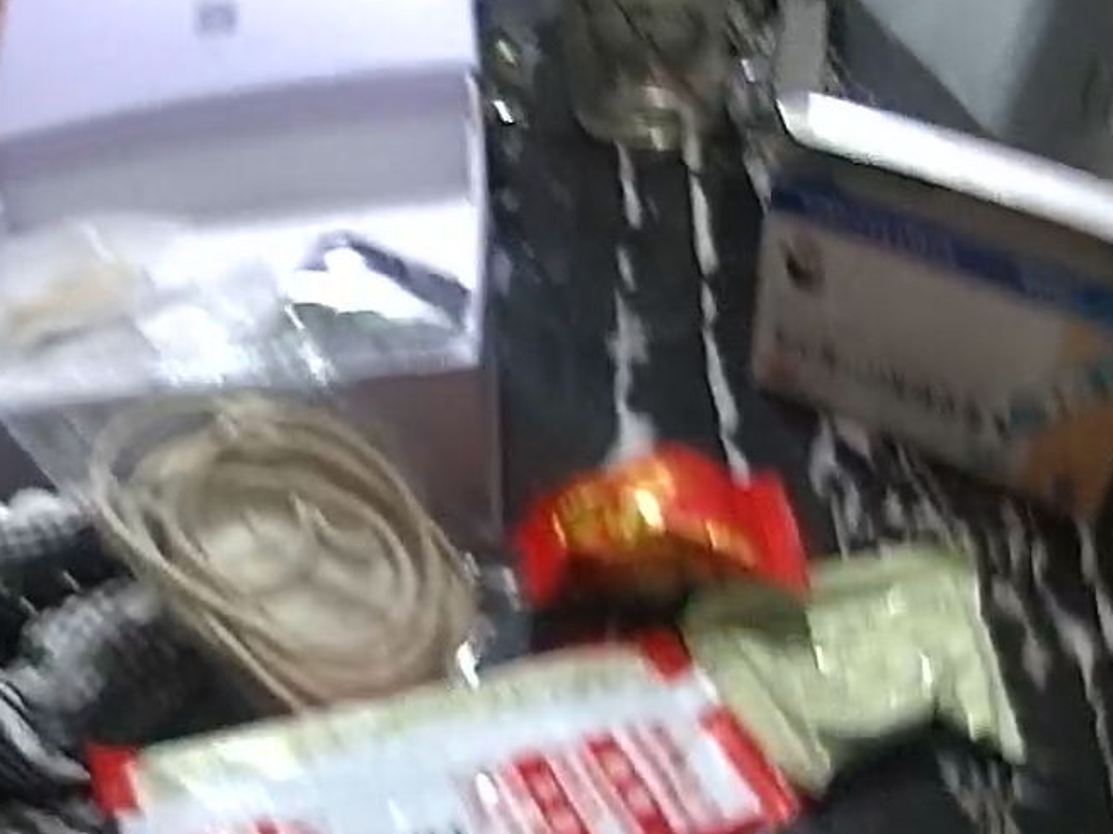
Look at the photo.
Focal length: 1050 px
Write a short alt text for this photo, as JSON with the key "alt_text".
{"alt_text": "Blurry close-up of small wrapped packets, a coiled beige cord and boxes on a dark surface with white markings"}
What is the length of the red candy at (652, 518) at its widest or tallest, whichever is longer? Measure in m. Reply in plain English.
The longest side of the red candy at (652, 518) is approximately 0.067m.
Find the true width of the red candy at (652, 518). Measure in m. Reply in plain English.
From the image, the width of the red candy at (652, 518) is estimated at 0.035m.
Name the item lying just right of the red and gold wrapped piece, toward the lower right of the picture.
a pale green wrapped packet
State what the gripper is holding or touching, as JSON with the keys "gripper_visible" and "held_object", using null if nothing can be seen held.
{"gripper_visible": false, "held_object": null}
